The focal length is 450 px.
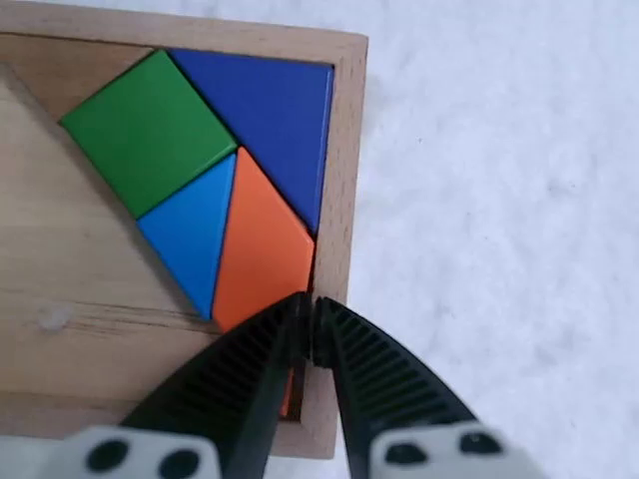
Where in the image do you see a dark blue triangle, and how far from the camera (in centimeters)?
[265, 110], 13.6 centimeters

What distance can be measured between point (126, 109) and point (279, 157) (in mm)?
47

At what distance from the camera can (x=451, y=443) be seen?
7.5cm

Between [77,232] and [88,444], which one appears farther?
[77,232]

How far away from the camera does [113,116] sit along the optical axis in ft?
0.44

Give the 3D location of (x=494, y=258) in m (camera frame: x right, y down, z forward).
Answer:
(0.053, 0.006, 0.145)

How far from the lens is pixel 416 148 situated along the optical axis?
0.15 metres

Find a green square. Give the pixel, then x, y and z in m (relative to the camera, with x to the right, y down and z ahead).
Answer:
(151, 130), at (-0.052, -0.032, 0.133)

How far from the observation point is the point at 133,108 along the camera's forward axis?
0.13 metres

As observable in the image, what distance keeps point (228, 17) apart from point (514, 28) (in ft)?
0.31

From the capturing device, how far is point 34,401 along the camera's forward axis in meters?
0.13

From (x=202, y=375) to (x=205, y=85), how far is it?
0.09 meters

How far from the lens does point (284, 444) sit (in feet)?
0.43

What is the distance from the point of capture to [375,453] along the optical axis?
7.4cm

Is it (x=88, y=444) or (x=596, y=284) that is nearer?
(x=88, y=444)

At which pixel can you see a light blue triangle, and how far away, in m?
(189,236), 0.131 m

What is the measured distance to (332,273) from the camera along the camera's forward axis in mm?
136

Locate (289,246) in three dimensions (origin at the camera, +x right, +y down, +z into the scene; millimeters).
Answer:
(-12, 2, 133)

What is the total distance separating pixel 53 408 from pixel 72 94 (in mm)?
93
